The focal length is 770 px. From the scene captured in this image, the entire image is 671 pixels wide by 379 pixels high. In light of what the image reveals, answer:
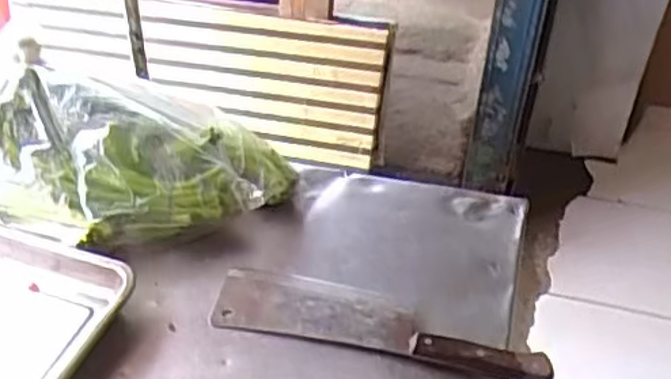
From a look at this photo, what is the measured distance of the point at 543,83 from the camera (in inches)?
70.49

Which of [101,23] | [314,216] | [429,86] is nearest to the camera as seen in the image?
[314,216]

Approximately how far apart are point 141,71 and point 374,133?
1.989 ft

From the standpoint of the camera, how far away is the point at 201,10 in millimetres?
1471

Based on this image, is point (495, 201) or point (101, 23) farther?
point (101, 23)

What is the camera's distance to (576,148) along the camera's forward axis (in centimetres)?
208.2

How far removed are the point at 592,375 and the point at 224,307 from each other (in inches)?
39.34

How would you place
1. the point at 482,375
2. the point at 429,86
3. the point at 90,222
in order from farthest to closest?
1. the point at 429,86
2. the point at 90,222
3. the point at 482,375

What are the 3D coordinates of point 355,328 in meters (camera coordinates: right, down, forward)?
(0.021, 0.149, 0.834)

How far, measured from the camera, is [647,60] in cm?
199.1

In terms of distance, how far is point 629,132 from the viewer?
7.119 ft

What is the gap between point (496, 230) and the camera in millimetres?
993

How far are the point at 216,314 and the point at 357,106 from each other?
780mm

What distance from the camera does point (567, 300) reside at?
69.71 inches

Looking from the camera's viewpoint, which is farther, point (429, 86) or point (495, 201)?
point (429, 86)

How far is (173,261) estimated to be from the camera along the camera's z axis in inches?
35.56

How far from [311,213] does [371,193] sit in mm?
95

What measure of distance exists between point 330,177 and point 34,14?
1.04 m

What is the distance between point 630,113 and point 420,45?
64.2 cm

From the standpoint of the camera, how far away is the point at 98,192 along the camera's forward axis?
89.3 centimetres

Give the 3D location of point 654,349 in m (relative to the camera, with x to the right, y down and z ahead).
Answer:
(0.664, 0.335, 1.650)

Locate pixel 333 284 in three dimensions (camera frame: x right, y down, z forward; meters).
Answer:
(-0.002, 0.108, 0.883)

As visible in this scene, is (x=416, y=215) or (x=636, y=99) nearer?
(x=416, y=215)
